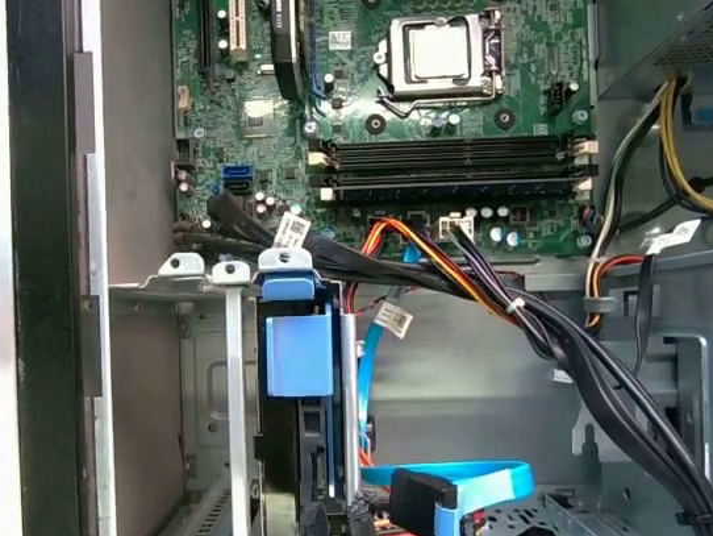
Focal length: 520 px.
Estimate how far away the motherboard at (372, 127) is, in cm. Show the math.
Actual size ≈ 24.5 cm
Edges: (175, 127), (592, 127)
Size in pixels = 592 - 175 = 417 px
Depth = focal length * actual size / size in pixels = 520 * 24.5 / 417 = 30.6 cm
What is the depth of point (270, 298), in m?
0.167
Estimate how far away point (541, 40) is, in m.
0.301
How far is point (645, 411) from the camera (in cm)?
21.1
